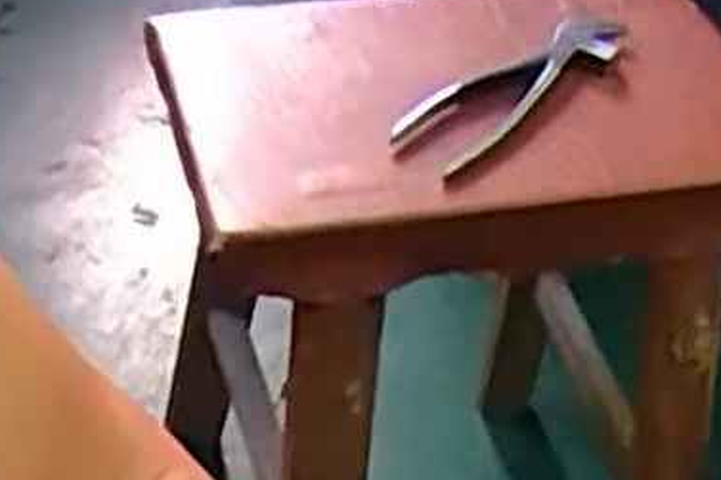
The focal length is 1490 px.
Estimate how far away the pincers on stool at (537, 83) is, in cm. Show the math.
Edges: (395, 156), (590, 18)
Actual span across the line of sight ≈ 15.4 cm
Span in the image = √((590 − 395)² + (156 − 18)²) = 239 px
Depth = focal length × actual span / span in the image = 1490 × 15.4 / 239 = 96.0 cm
